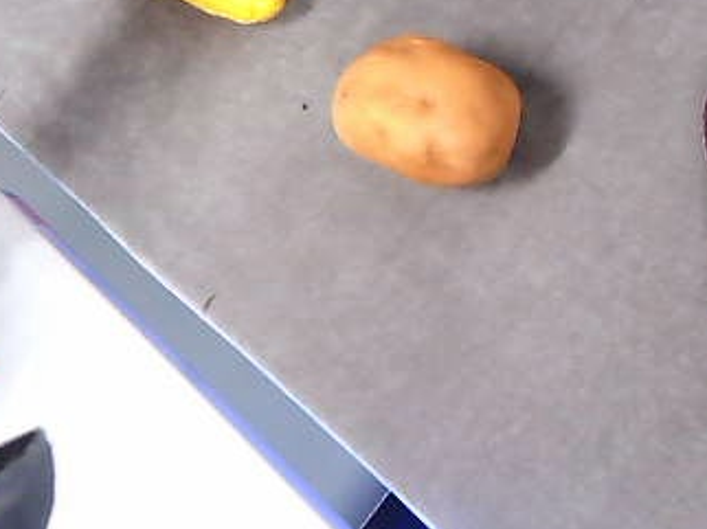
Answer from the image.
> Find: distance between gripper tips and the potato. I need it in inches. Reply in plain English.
I'd put it at 11.8 inches.
